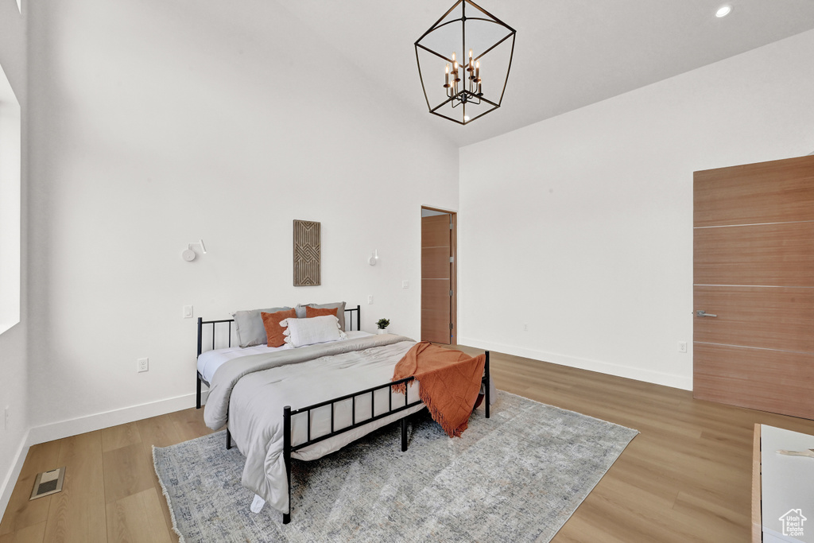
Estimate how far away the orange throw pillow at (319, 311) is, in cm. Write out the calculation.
Edge pixels: (305, 311), (337, 313)
Physical span ≈ 31.9 cm
Apparent span = √((337 − 305)² + (313 − 311)²) = 32 px
Focal length ≈ 350 px
Distance from the camera = focal length × physical span ÷ apparent span = 350 × 31.9 ÷ 32 = 348.9 cm
